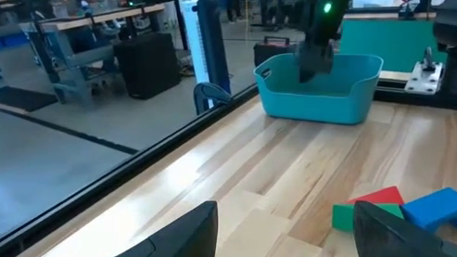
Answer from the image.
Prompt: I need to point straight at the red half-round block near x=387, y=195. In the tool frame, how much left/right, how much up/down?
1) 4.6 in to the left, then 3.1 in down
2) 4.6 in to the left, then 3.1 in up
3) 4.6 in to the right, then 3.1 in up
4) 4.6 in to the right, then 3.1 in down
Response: 4

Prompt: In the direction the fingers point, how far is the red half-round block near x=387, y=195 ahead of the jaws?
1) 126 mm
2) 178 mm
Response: 2

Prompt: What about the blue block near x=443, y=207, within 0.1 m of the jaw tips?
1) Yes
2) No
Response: 2

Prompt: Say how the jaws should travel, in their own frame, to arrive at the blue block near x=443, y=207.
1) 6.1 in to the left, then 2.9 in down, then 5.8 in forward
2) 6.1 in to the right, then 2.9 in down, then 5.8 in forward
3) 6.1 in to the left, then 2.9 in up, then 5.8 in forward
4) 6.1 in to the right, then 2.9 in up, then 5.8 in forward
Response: 2

